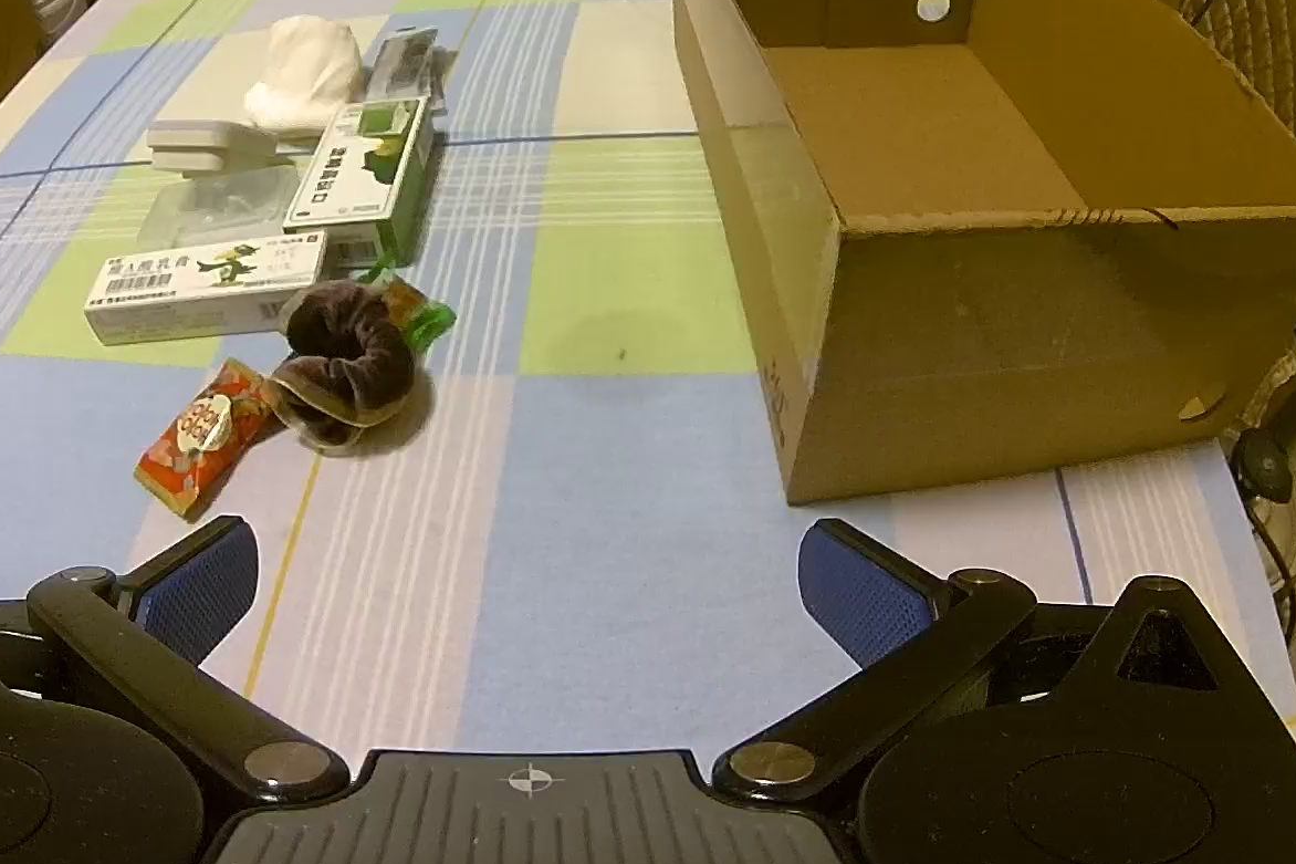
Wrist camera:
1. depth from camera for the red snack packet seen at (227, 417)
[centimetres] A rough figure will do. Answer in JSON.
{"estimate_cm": 32}
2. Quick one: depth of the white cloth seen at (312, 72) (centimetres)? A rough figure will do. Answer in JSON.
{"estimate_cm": 48}
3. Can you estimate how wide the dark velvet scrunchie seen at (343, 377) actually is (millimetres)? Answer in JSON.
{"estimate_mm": 58}
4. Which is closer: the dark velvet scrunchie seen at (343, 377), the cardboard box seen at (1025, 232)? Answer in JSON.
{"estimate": "cardboard box"}
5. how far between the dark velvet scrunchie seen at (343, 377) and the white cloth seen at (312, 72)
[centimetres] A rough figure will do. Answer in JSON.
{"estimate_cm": 25}
